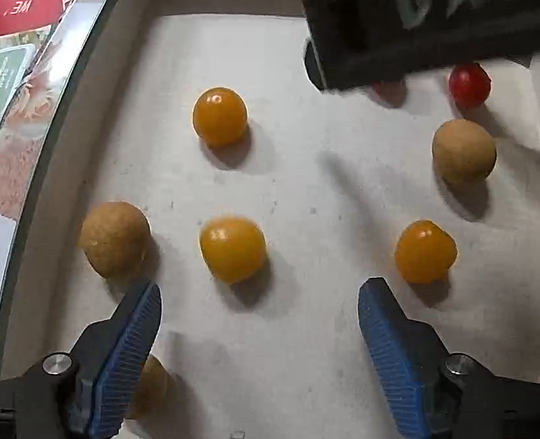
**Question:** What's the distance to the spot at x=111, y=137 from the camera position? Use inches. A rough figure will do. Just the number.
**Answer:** 6

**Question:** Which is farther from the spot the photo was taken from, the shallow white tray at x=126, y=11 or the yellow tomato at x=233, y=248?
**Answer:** shallow white tray

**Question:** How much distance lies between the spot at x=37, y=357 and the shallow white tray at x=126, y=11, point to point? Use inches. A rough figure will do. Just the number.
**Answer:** 6

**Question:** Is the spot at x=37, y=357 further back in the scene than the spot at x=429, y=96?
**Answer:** no

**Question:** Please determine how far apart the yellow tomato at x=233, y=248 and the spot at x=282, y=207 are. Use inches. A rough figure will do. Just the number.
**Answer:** 1

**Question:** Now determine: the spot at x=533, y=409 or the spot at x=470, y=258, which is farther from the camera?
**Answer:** spot at x=470, y=258

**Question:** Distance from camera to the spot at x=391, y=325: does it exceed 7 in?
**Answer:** no

